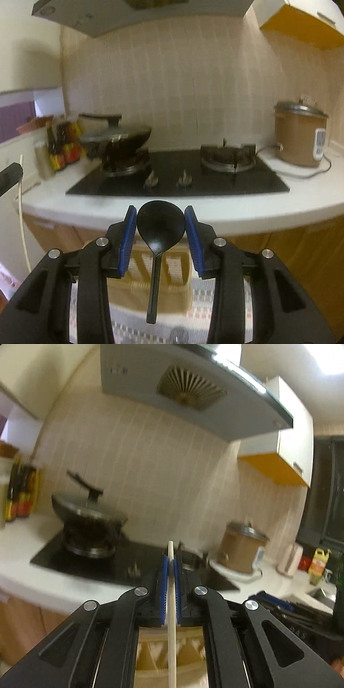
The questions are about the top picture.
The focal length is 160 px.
how far away is the white counter @ (241, 209) from the camera in this shot
Use inches. No need to be exact.
Around 14 inches.
How far away from the viewer does the striped cloth @ (202, 307) sit? Use inches. No need to be exact.
The camera is 9 inches from the striped cloth @ (202, 307).
What's the camera's distance to the lidded wok @ (114, 134)? Use inches. No need to be exact.
Roughly 20 inches from the viewpoint.
Is the spot at pixel (89, 196) nearer to the point the photo was taken from than the spot at pixel (72, 128)? Return a boolean.
True
Looking at this photo, what's the depth of the tan woven utensil basket @ (135, 288)? Use inches. No need to be exact.
Looks like 7 inches.
distance camera the spot at pixel (247, 118)
Use inches. No need to be exact.
Roughly 31 inches.
From where the camera stands, is the spot at pixel (260, 78) or the spot at pixel (238, 229) closer?
the spot at pixel (238, 229)
